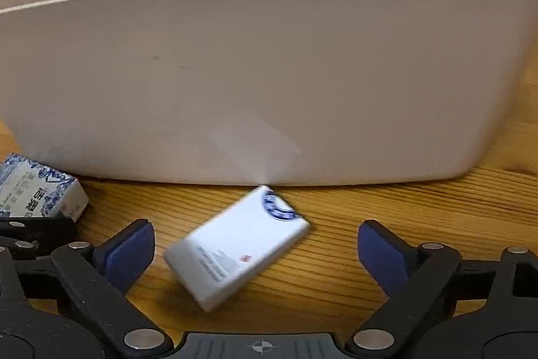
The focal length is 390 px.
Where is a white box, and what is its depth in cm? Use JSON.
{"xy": [237, 247], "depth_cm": 16.3}
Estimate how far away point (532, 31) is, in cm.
11.7
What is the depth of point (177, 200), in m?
0.20
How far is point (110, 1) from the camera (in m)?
0.11
